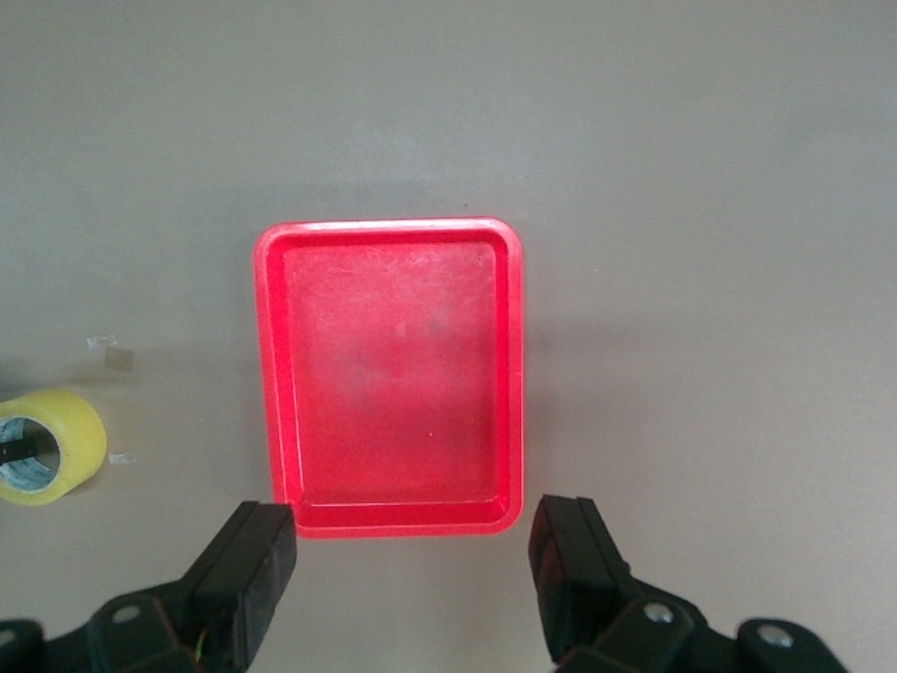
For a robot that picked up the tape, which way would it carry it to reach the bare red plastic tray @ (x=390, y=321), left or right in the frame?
Right.
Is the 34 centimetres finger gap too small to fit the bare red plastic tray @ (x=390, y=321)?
No.
